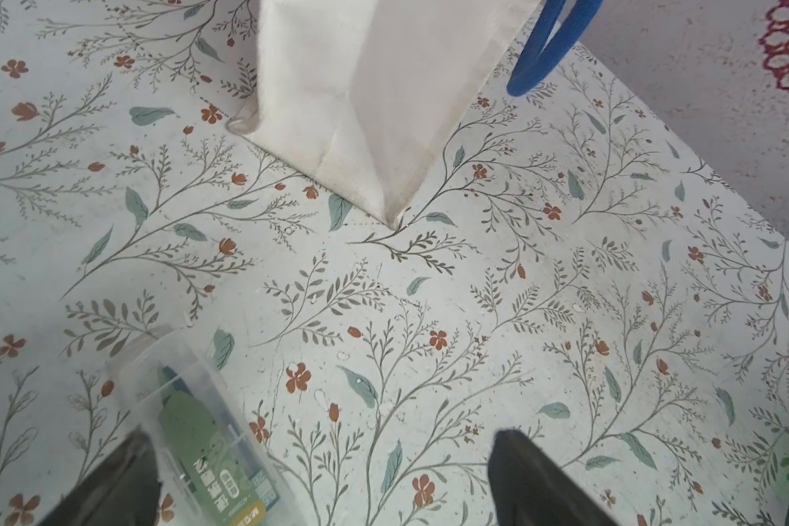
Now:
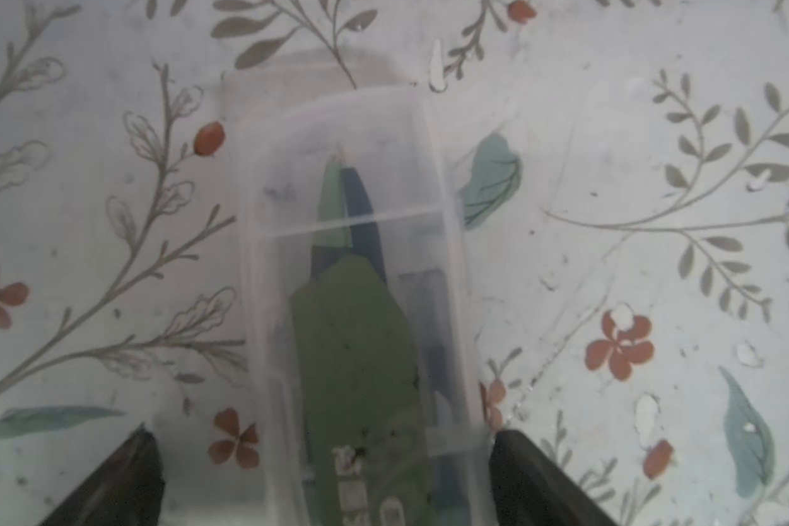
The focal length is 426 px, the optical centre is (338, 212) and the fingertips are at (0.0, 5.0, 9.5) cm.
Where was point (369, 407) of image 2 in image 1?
[200, 440]
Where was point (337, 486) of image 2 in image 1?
[200, 478]
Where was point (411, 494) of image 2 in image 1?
[230, 465]
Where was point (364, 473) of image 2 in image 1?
[209, 466]
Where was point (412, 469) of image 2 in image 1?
[226, 454]
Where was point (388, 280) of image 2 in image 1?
[195, 398]
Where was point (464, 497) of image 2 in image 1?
[255, 456]
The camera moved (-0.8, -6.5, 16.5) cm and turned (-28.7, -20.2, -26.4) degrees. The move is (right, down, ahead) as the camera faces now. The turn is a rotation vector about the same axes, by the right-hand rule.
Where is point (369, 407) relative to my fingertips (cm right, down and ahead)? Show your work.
Match in image 1: (200, 440)
Lens distortion: small, but non-square pixels can throw off triangulation
Depth by eye ≈ 8.0 cm
Right of the camera ≈ 0.6 cm
Down from the camera ≈ 3.5 cm
From the fingertips = (right, down, depth) - fingertips = (0.6, 3.5, 8.0) - (0.0, 5.0, 9.5) = (0.6, -1.5, -1.5) cm
Between the fingers? no
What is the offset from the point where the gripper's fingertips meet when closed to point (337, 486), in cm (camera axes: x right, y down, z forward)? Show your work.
Match in image 1: (200, 478)
Lens distortion: small
With the camera's turn undone = (200, 478) rotated by (28.7, 20.2, 26.4) degrees = (320, 194)
Parallax in y = 194 - 486 = -292 px
Pixels from centre = 194 - 212 = -18 px
Depth = (focal length × move down - pixels from centre × move ahead) / parallax = (426 × (-6.5) - (-18) × 16.5) / (-292) = (-2769 - (-297)) / (-292) = -2472 / (-292) = 8.5 cm
Right of the camera ≈ 0.0 cm
Down from the camera ≈ 5.1 cm
From the fingertips = (right, down, depth) - fingertips = (0.0, 5.1, 8.5) - (0.0, 5.0, 9.5) = (0.0, 0.1, -1.0) cm
Between the fingers? yes
